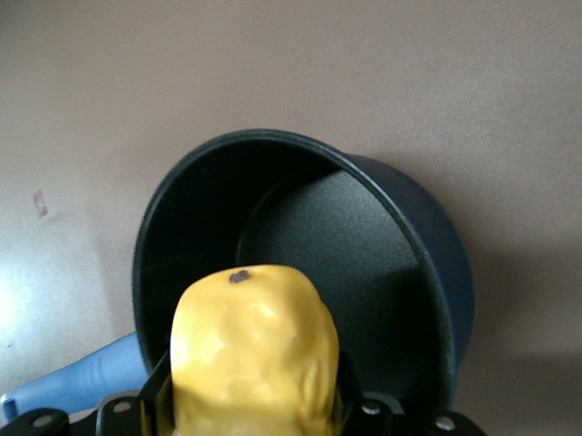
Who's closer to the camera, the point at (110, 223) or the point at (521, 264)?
The point at (521, 264).
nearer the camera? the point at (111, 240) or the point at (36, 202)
The point at (111, 240), I think.
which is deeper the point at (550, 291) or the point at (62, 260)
My answer is the point at (62, 260).
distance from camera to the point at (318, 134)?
It's 25.1 cm away.
